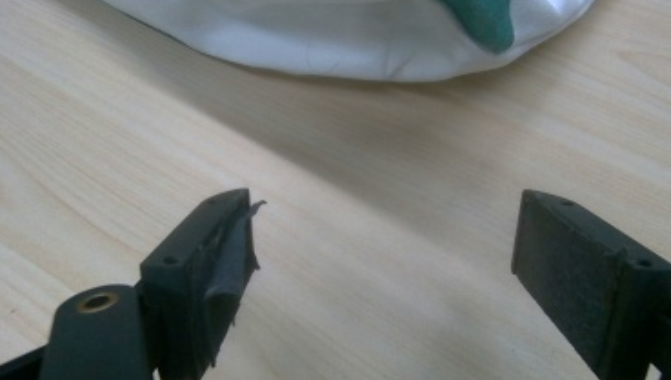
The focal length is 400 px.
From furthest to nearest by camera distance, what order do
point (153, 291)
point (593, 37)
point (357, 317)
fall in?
point (593, 37) → point (357, 317) → point (153, 291)

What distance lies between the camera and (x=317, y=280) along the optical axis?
14.0 centimetres

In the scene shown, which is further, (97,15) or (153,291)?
(97,15)

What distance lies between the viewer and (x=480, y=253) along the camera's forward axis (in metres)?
0.141

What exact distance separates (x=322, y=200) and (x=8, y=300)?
0.378 ft

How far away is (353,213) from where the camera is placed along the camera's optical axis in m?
0.150

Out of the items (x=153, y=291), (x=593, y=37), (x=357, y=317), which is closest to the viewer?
(x=153, y=291)

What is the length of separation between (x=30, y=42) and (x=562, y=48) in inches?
10.30

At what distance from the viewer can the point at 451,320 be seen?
0.432 feet

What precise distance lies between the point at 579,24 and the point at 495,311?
151 millimetres

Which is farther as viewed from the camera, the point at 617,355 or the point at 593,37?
the point at 593,37

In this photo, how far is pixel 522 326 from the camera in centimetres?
13.0

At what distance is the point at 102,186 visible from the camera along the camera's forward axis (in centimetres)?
15.9

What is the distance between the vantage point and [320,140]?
0.164 m

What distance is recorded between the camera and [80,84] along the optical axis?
186 millimetres

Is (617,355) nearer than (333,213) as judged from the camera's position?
Yes

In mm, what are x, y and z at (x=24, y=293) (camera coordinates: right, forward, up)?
(-109, 141, -36)

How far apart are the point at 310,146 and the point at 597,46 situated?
145 millimetres

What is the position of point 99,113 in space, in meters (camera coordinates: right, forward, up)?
(-0.104, 0.177, 0.034)

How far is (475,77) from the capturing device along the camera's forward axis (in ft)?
0.582

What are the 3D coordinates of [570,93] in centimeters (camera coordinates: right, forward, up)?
(10.4, 17.0, 4.3)

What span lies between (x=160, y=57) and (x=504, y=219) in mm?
171

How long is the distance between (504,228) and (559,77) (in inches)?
3.23
